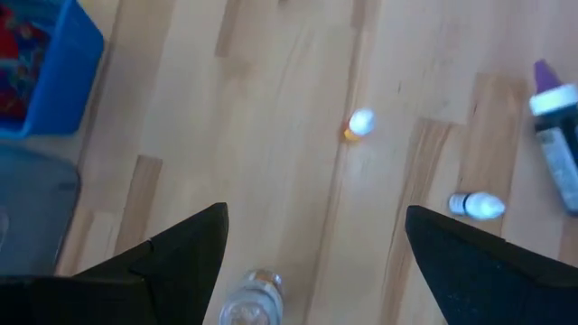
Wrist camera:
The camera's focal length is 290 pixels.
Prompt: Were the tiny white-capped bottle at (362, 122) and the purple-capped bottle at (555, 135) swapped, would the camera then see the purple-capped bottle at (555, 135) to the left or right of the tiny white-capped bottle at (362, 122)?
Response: Left.

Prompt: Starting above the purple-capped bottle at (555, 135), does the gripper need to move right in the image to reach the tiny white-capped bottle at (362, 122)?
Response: No.

